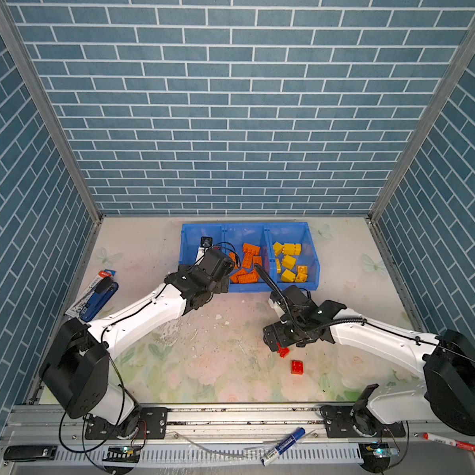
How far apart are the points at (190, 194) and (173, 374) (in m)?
0.684
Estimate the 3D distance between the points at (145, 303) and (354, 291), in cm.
79.0
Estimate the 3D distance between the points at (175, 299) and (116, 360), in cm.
45.3
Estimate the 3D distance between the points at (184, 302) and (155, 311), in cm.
6.4
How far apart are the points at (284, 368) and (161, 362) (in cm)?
36.5
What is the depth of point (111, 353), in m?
0.454
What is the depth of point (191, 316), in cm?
95.6
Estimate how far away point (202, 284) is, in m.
0.646
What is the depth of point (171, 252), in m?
1.126
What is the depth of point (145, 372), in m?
0.844
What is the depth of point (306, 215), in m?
1.296
